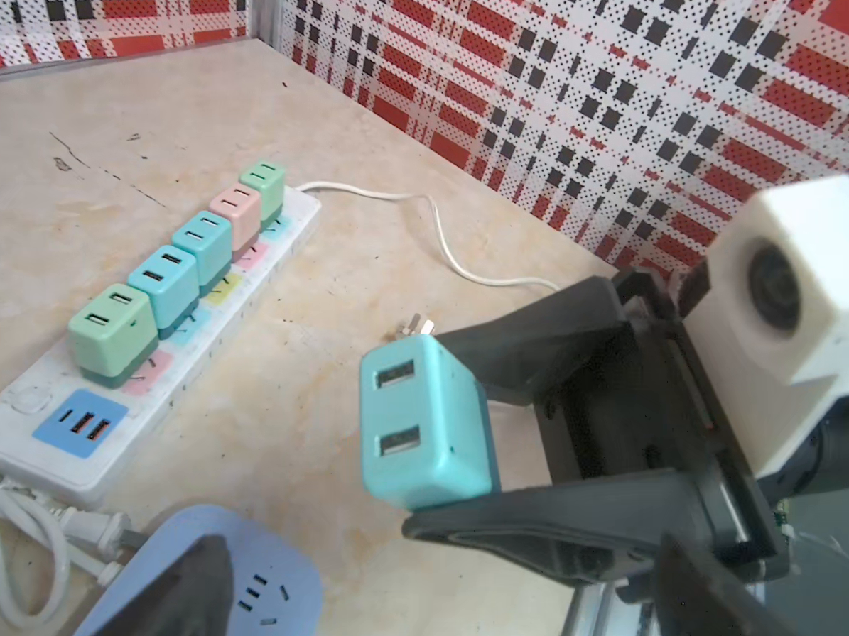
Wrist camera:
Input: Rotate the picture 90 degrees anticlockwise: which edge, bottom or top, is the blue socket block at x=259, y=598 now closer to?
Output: Bottom
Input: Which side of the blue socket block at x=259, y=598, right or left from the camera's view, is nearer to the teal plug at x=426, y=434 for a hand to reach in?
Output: Right
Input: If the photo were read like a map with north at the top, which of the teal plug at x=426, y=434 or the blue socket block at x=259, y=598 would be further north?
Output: The teal plug
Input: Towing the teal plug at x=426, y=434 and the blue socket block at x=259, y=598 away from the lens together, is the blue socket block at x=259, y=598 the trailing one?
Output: No
